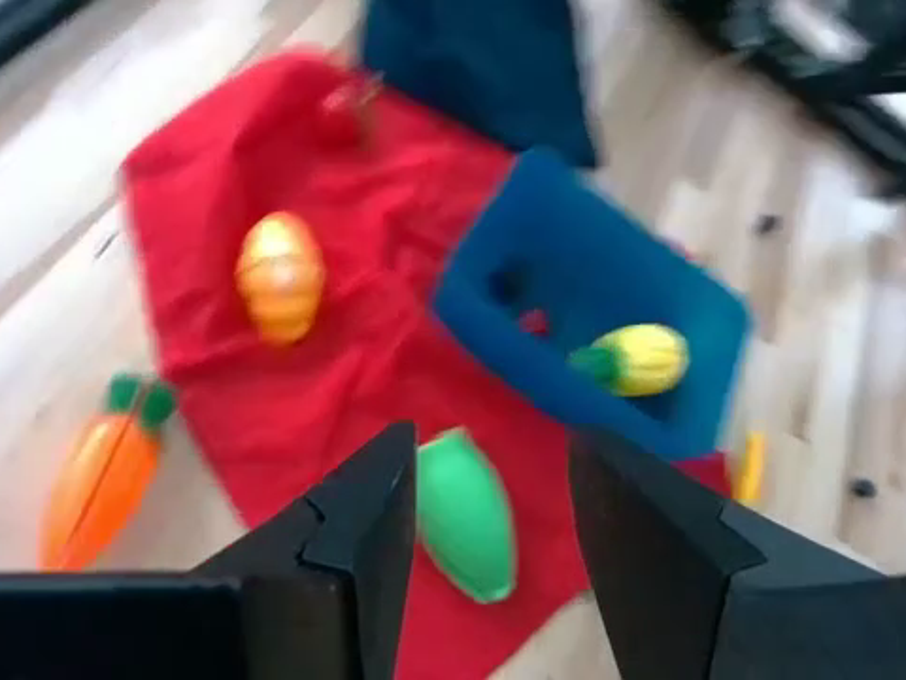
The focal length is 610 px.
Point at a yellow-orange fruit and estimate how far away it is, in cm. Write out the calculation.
Pixel: (278, 274)
Opposite edges: (255, 223), (309, 331)
Apparent size = √((309 - 255)² + (331 - 223)²) = 121 px
Real size ≈ 6.7 cm
Depth = focal length · real size / apparent size = 610 · 6.7 / 121 = 33.8 cm
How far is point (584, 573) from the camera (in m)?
0.367
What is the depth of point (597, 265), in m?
0.428
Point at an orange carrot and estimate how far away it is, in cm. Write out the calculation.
Pixel: (95, 480)
Opposite edges: (67, 459), (145, 492)
Apparent size = √((145 - 67)² + (492 - 459)²) = 85 px
Real size ≈ 3.6 cm
Depth = focal length · real size / apparent size = 610 · 3.6 / 85 = 25.8 cm
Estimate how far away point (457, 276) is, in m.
0.332
